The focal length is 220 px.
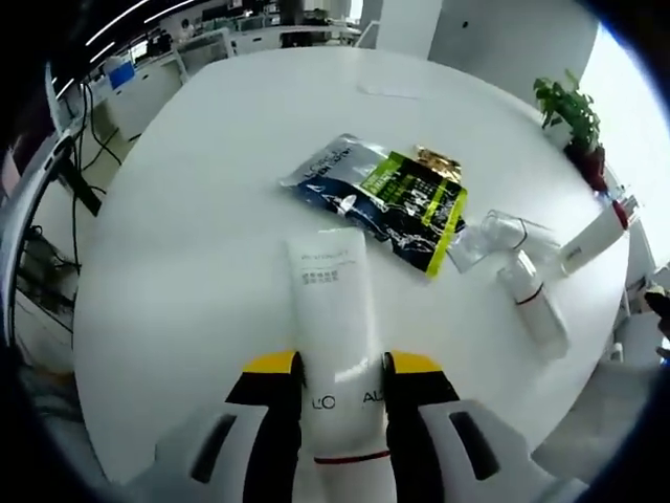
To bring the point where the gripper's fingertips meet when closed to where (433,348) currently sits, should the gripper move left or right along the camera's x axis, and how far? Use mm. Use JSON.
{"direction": "right", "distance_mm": 71}

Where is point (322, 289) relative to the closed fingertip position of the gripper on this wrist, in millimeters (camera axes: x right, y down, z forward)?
(-8, -26, 16)

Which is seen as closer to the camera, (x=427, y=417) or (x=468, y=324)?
(x=427, y=417)

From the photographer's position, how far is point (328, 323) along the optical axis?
13.2cm

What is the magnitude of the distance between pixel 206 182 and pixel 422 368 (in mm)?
244

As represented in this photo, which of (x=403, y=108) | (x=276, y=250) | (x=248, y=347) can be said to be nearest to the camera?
(x=248, y=347)

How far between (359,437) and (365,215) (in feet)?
0.55

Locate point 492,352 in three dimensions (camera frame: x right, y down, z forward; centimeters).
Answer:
(12.7, 8.4, 13.8)

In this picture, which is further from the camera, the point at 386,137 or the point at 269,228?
the point at 386,137

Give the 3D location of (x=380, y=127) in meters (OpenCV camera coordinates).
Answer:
(0.056, -0.170, 0.267)

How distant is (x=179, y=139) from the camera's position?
23.9 centimetres

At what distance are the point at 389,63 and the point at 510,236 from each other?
26.94 inches

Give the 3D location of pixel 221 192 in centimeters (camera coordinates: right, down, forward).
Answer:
(-11.7, -5.8, 19.2)

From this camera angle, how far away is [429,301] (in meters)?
0.16

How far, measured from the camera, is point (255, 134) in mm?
241

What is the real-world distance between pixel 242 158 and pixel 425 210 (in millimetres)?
202

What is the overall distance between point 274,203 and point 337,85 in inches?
12.77

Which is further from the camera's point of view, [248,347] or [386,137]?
[386,137]

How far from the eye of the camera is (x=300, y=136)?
0.791 ft

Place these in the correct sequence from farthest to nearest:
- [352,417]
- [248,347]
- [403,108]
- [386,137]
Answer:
[403,108]
[386,137]
[248,347]
[352,417]

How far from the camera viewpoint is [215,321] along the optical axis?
136 mm

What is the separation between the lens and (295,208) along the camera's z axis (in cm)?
18.7

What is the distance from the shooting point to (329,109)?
0.28 metres

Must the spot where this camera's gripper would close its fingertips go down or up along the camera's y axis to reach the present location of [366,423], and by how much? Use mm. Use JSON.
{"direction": "down", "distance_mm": 54}

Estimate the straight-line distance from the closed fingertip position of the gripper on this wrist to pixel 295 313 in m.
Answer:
0.04

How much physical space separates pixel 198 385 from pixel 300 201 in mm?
172

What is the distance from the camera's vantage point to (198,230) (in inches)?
6.68
